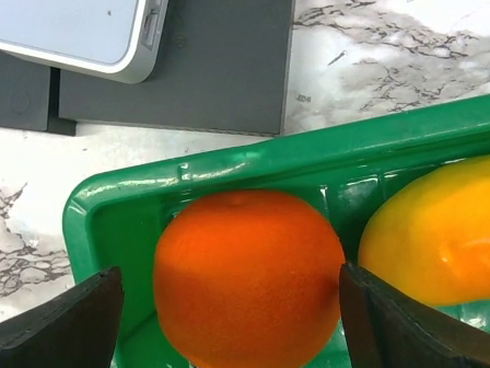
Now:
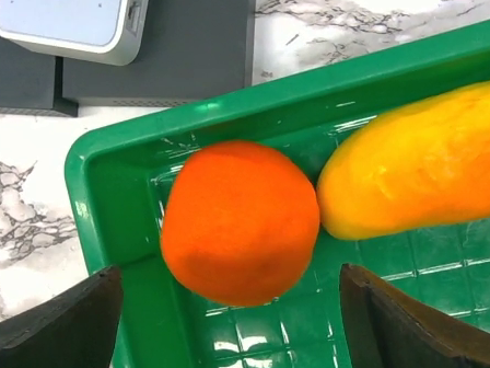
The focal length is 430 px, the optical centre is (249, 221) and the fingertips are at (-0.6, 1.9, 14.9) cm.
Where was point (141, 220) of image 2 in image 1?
[149, 268]
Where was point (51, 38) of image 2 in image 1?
[48, 52]
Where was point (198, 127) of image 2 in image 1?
[226, 180]
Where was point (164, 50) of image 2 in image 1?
[185, 66]
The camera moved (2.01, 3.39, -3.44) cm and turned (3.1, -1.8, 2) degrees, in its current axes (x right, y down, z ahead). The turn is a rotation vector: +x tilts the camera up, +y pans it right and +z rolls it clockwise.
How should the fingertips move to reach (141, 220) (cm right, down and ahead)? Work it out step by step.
Match in image 1: (149, 268)
Lens distortion: small
Corrected for the turn = (149, 268) rotated by (-3.1, 1.8, -2) degrees = (165, 295)
Disparity in y = 295 - 220 = 75 px
Pixels from centre = 295 - 221 = 74 px
Depth = (focal length * move down - pixels from centre * move ahead) / disparity = (430 * 3.39 - 74 * (-3.44)) / 75 = (1457.7 - (-254.56)) / 75 = 1712.26 / 75 = 22.8 cm
Right of the camera = (x - centre x) * depth / focal length = (141 - 249) * 22.8 / 430 = -5.7 cm
Down from the camera = (y - centre y) * depth / focal length = (220 - 221) * 22.8 / 430 = -0.1 cm
Offset = (right, down, depth) - fingertips = (-5.7, -0.1, 22.8) - (-0.6, 1.9, 14.9) = (-5.1, -2.0, 7.9) cm
Between the fingers? no
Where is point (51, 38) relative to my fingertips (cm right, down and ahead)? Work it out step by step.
Match in image 1: (48, 52)
Lens distortion: small
Corrected for the turn = (48, 52) rotated by (-3.1, 1.8, -2) degrees = (63, 87)
Disparity in y = 87 - 38 = 49 px
Pixels from centre = 87 - 221 = -134 px
Depth = (focal length * move down - pixels from centre * move ahead) / disparity = (430 * 3.39 - (-134) * (-3.44)) / 49 = (1457.7 - 460.96) / 49 = 996.74 / 49 = 20.3 cm
Right of the camera = (x - centre x) * depth / focal length = (51 - 249) * 20.3 / 430 = -9.3 cm
Down from the camera = (y - centre y) * depth / focal length = (38 - 221) * 20.3 / 430 = -8.6 cm
Offset = (right, down, depth) - fingertips = (-9.3, -8.6, 20.3) - (-0.6, 1.9, 14.9) = (-8.7, -10.5, 5.4) cm
Between the fingers? no
